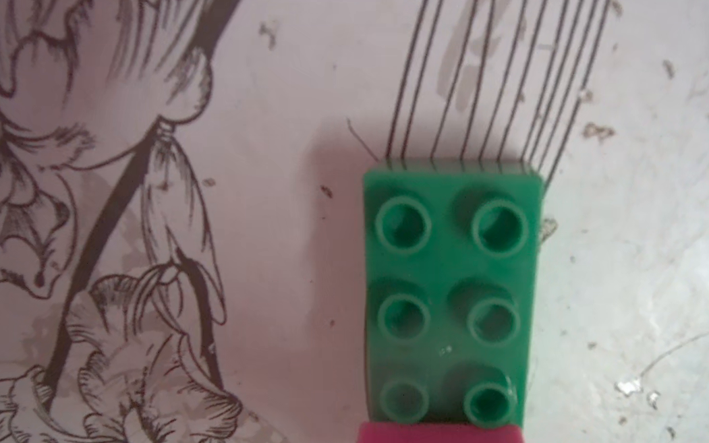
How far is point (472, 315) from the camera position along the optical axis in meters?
0.076

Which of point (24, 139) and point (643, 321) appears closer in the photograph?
point (643, 321)

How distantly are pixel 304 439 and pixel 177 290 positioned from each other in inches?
1.86

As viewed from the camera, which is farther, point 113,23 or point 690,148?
point 113,23

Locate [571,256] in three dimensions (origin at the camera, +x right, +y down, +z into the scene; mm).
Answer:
(48, 7, 93)

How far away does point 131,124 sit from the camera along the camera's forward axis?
0.110m

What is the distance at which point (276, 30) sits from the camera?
0.098m

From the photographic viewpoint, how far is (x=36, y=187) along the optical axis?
4.68 inches

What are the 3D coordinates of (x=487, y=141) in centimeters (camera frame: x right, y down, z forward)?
(2.8, -1.5, 9.2)

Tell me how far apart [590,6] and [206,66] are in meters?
0.076

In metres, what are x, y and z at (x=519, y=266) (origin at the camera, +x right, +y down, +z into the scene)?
(0.029, 0.007, 0.076)

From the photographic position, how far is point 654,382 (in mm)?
94

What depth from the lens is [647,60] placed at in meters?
0.082

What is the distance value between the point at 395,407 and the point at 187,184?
6.4 cm

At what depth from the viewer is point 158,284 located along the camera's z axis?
11.8 cm

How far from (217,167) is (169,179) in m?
0.011

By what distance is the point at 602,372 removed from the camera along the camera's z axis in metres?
0.097

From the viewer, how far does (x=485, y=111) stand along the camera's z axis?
0.091 meters

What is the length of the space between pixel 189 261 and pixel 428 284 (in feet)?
0.200

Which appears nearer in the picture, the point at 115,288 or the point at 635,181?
the point at 635,181
